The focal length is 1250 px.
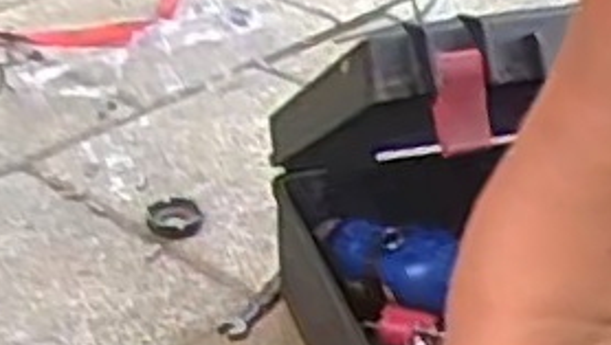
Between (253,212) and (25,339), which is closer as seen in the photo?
(25,339)

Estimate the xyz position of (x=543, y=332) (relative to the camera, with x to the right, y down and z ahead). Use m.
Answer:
(0.060, 0.041, 0.312)

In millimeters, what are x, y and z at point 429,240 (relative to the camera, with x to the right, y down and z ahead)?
(69, 38, 695)

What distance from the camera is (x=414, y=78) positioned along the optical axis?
1.813 ft

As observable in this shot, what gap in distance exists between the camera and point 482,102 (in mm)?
559

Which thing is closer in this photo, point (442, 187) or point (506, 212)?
point (506, 212)

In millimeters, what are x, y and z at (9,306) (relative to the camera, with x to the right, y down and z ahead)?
(-180, 82, 771)

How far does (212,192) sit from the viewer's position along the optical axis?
87.7cm

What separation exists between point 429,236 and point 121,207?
261mm

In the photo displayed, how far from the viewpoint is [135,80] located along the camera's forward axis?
987 mm

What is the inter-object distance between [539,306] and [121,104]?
69.2 centimetres

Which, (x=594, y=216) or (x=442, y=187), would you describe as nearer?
(x=594, y=216)

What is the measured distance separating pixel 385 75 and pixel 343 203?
22.2 cm

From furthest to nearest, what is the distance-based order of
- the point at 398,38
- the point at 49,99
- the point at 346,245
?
the point at 49,99, the point at 346,245, the point at 398,38

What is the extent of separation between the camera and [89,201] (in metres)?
0.87

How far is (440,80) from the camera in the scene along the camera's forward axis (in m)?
0.56

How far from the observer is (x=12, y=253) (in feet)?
2.67

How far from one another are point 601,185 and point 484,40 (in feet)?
0.83

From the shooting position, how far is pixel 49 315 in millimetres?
763

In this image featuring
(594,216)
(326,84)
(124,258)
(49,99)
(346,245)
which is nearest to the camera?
(594,216)

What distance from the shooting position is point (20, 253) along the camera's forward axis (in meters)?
0.81

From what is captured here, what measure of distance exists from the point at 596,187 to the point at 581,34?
0.04 m

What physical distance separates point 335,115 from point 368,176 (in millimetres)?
176
